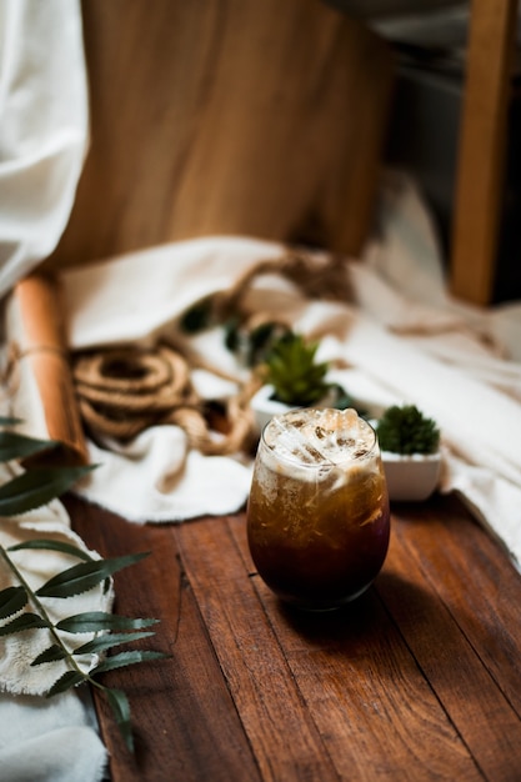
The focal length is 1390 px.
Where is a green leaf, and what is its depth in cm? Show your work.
Pixel: (85, 576)
Edges: (36, 593), (148, 554)
Span in the image = √((148 - 36)² + (593 - 554)²) = 119 px
Actual span ≈ 7.3 cm
Distance = focal length × actual span / span in the image = 1390 × 7.3 / 119 = 85.3 cm
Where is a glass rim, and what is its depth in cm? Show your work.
Pixel: (327, 461)
Edges: (260, 437), (377, 446)
Span in the image = √((377 - 260)² + (446 - 437)²) = 117 px
Actual span ≈ 7.1 cm
Distance = focal length × actual span / span in the image = 1390 × 7.1 / 117 = 84.4 cm
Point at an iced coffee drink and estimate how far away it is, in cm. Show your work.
Pixel: (317, 507)
Edges: (317, 410), (317, 607)
Span in the image = 607 - 410 = 197 px
Actual span ≈ 12.1 cm
Distance = focal length × actual span / span in the image = 1390 × 12.1 / 197 = 85.4 cm
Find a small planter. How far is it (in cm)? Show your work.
Pixel: (411, 475)
Edges: (385, 476), (439, 474)
Span in the image = √((439 - 385)² + (476 - 474)²) = 54 px
Actual span ≈ 3.8 cm
Distance = focal length × actual span / span in the image = 1390 × 3.8 / 54 = 97.8 cm
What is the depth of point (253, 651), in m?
0.867
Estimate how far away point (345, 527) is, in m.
0.843
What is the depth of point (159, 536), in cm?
97.5
